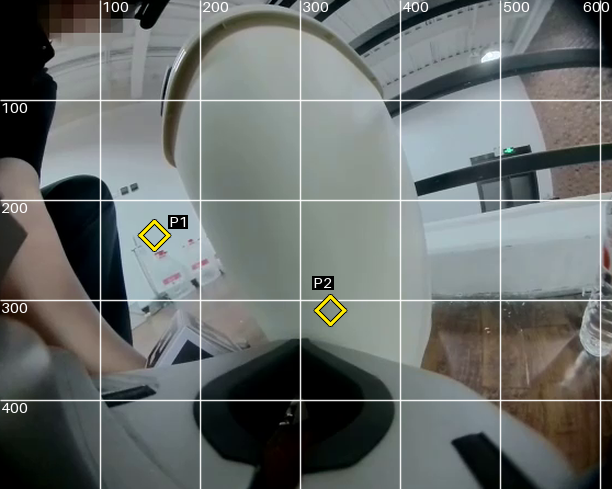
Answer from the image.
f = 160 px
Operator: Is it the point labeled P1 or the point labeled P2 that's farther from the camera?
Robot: That would be the point labeled P1.
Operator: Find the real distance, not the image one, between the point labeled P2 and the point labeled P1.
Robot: That's roughly 229.3 cm.
